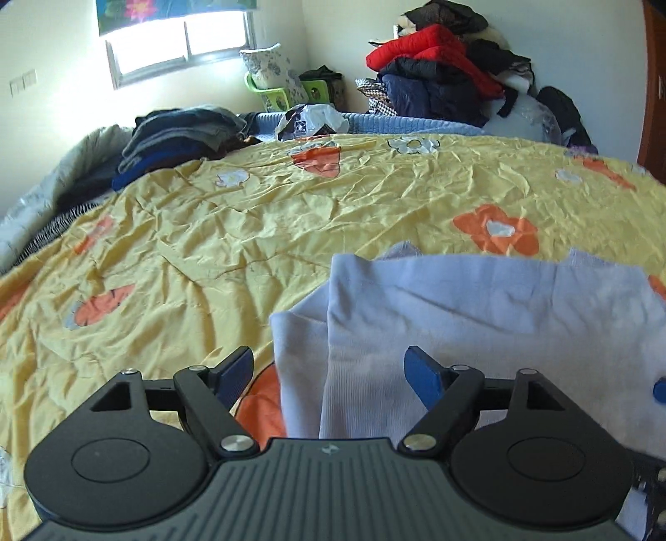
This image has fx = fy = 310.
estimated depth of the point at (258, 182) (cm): 44.4
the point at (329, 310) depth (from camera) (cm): 21.7
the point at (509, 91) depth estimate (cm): 121.5
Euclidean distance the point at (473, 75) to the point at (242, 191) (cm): 136.4
